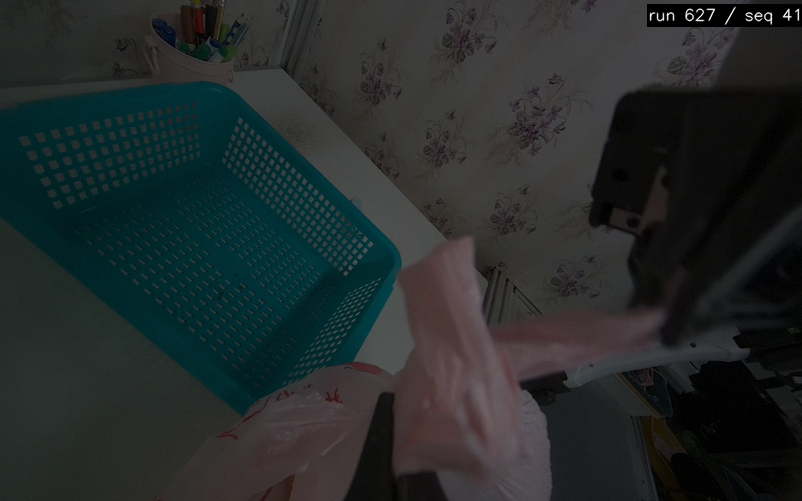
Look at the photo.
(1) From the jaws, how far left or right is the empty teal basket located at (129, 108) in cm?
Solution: left 28.6
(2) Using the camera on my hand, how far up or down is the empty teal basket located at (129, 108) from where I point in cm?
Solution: up 7.6
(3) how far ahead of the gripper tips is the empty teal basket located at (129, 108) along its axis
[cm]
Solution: 27.0
